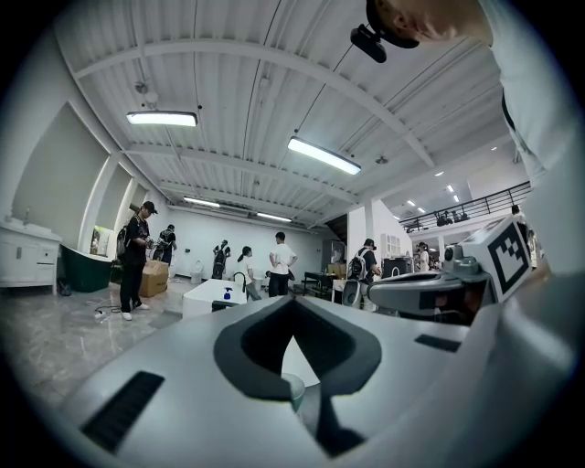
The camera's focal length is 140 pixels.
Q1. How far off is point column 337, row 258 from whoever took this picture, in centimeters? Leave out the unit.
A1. 457.9

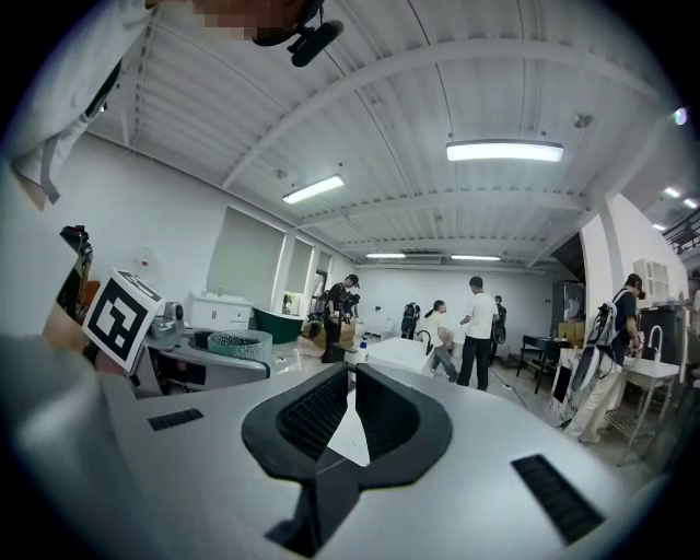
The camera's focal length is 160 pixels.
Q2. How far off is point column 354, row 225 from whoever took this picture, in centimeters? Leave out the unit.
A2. 375.9

